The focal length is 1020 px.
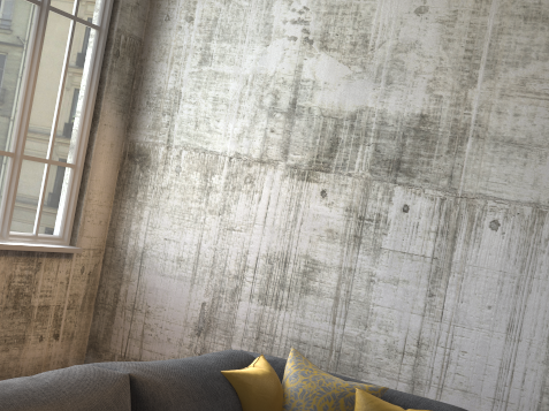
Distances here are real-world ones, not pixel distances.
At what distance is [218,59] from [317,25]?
80 centimetres

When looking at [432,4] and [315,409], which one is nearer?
[315,409]

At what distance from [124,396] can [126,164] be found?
14.7 ft

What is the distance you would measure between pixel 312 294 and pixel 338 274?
0.79ft

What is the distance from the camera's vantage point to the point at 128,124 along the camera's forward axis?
26.1 feet

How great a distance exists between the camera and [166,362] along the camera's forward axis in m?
4.22

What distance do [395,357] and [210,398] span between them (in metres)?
3.09

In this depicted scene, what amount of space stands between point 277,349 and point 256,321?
259 millimetres

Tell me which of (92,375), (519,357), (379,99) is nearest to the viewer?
(92,375)

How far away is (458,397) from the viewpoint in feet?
22.5

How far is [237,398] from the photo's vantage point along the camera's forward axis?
438 cm

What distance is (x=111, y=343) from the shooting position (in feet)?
25.9

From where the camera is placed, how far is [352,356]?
715 centimetres

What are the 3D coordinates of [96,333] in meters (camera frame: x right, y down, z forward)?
(-1.41, 1.01, 7.95)

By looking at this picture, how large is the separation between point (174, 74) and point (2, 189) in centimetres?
175

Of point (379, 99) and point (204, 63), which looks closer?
point (379, 99)

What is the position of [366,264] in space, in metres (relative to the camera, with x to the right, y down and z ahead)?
(0.63, 0.41, 7.16)

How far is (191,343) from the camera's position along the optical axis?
762 cm

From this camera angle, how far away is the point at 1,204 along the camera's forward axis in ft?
22.3

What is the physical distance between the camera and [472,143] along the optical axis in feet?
22.8

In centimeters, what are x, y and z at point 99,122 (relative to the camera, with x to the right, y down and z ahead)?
(-132, -62, 760)

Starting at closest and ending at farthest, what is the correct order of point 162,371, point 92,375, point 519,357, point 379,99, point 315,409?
point 92,375 → point 162,371 → point 315,409 → point 519,357 → point 379,99
